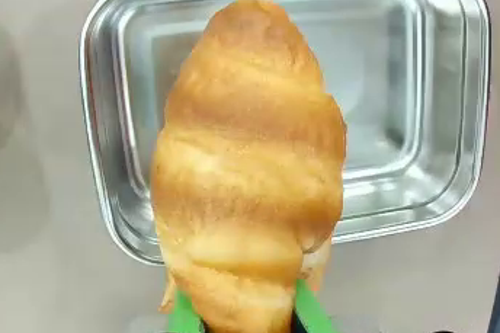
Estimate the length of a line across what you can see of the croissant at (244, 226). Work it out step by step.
Real size ≈ 4.3 cm
Endpoints: (156, 226), (333, 226)
Size in the image = 333 − 156 = 177 px
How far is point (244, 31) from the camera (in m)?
0.122
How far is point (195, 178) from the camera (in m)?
0.118
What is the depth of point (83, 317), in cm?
29.8
